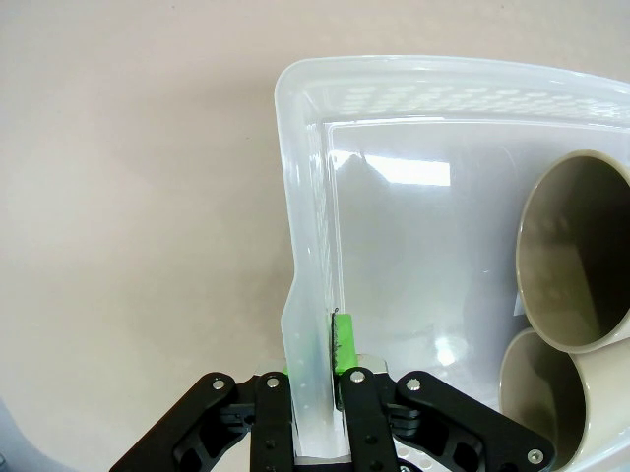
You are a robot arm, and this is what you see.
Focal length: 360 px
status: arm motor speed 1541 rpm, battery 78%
Please give distance of the basket seen at (296,197) from pixel (21,368). Reply in plain English.

Between the basket seen at (296,197) and pixel (21,368), the distance is 36.6 cm.

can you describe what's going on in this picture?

a black gripper is straddling the left wall of a translucent plastic bin, with a small bright green piece by one of its fingers. two beige cup-like containers lie in the bin on the right. the bin sits on a plain, pale surface.

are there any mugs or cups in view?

yes, there are two on the right side.

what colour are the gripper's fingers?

they're black.

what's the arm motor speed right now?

1541 rpm

